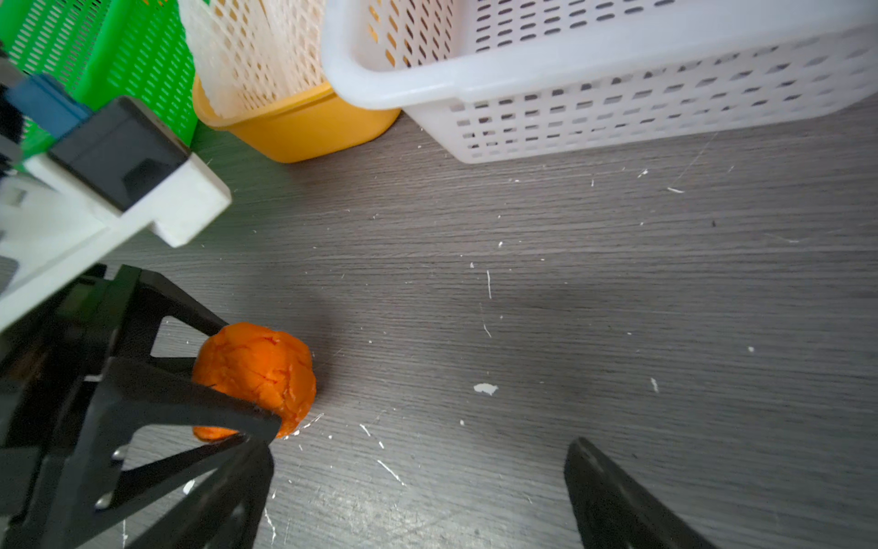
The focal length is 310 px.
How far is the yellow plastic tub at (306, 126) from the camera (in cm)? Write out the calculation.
True size ≈ 13.4 cm
Edges: (197, 116), (388, 127)
Apparent size = √((388 − 197)² + (127 − 116)²) = 191 px
Depth = focal length × true size ÷ apparent size = 310 × 13.4 ÷ 191 = 21.7 cm
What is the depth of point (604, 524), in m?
0.08
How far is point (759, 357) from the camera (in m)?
0.14
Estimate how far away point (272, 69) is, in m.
0.22
